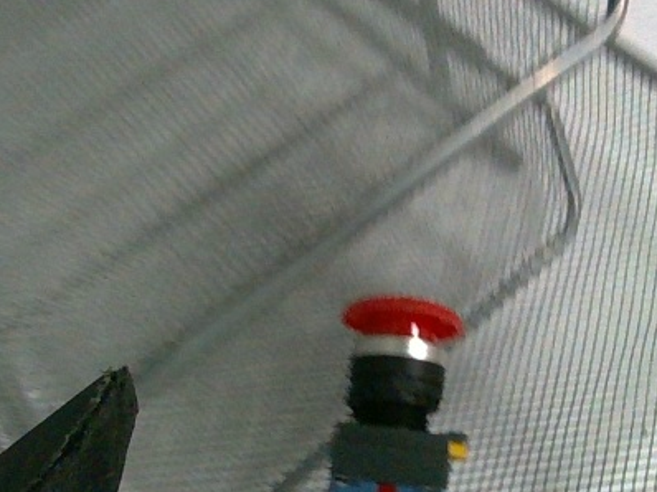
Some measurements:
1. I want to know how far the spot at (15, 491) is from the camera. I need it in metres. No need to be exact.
approximately 0.07 metres
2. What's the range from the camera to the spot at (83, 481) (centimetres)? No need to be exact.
approximately 9 centimetres
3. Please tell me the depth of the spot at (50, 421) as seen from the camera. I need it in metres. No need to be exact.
approximately 0.09 metres
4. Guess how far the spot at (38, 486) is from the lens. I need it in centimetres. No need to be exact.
approximately 8 centimetres
